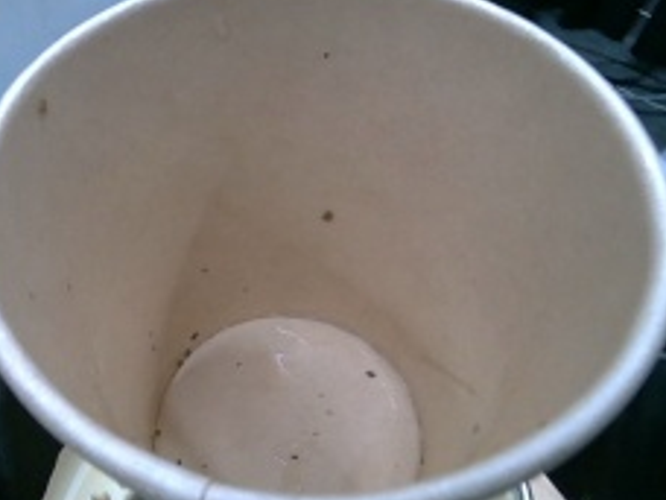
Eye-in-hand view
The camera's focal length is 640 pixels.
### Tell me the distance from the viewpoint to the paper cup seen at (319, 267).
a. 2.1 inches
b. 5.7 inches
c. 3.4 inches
b.

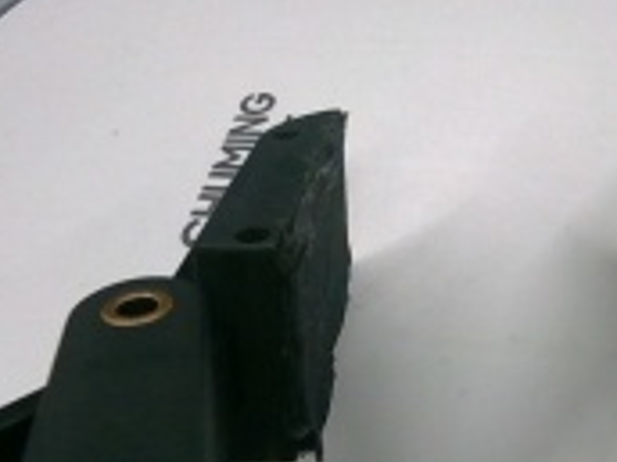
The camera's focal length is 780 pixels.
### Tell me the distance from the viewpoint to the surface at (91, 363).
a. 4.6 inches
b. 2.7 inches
b.

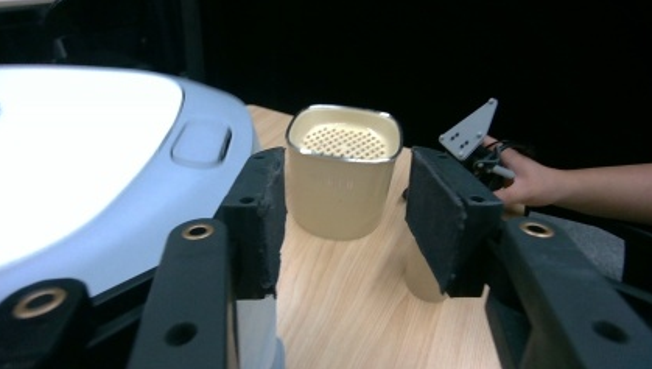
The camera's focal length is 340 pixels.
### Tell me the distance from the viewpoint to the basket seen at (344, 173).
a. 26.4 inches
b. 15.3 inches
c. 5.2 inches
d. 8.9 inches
b.

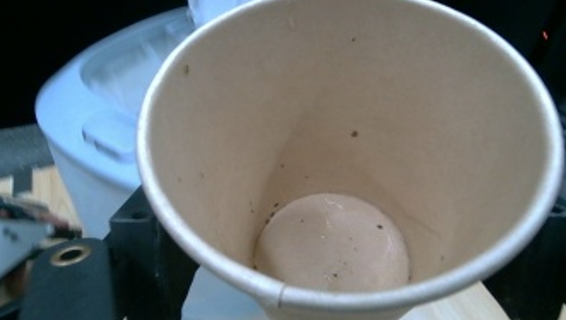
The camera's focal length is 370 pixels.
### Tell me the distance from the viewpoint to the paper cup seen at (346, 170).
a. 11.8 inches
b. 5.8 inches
b.

